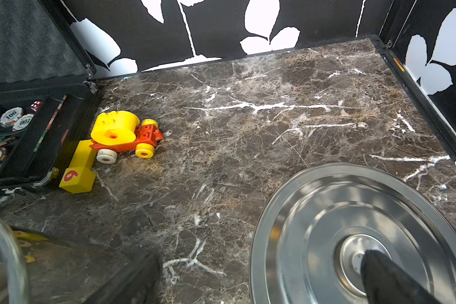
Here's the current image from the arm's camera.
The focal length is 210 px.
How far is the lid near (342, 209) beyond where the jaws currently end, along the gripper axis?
144 millimeters.

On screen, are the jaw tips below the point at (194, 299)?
No.

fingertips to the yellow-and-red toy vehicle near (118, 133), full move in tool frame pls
Left by 218 millimeters / down by 47 millimeters / forward by 224 millimeters.

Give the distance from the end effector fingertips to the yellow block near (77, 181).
346 millimeters.

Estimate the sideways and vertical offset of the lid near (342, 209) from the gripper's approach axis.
Right by 109 millimeters / down by 111 millimeters.

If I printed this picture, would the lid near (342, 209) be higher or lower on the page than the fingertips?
Higher.

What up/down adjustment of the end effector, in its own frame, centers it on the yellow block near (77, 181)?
Down by 102 millimeters.

